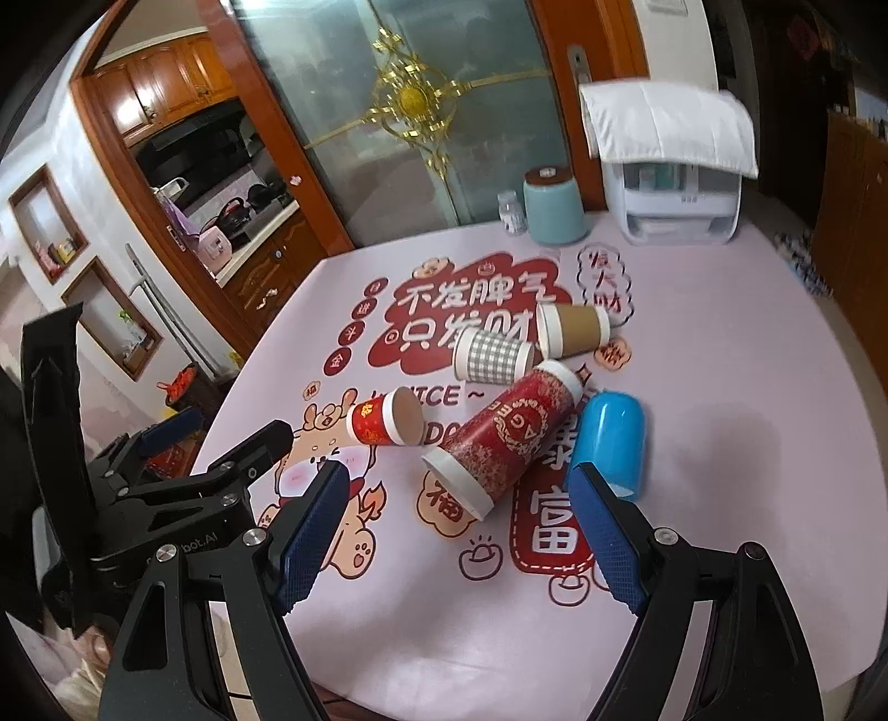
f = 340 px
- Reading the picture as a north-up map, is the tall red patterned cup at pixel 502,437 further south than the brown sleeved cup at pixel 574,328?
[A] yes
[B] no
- [A]
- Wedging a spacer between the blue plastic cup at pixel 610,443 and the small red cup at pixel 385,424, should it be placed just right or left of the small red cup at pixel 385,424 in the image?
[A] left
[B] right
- [B]
